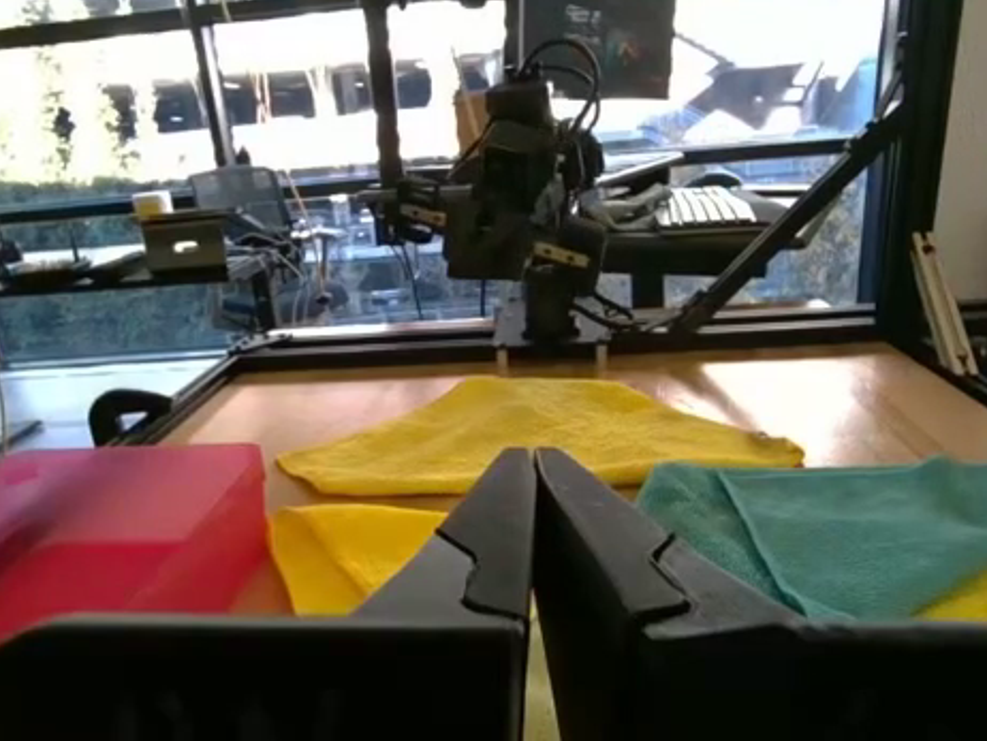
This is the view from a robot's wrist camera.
- gripper advance needed to reach the teal towel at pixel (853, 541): 9 in.
- the teal towel left or right of hand: Right.
